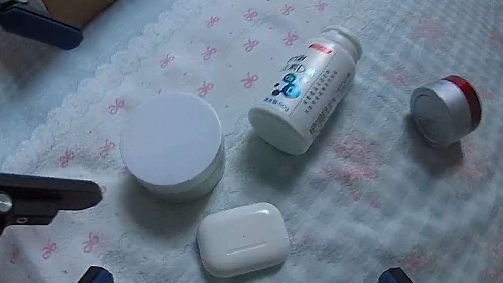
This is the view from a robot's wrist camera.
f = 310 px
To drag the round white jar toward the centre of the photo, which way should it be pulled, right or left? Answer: right
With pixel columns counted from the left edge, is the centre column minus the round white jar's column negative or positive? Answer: positive
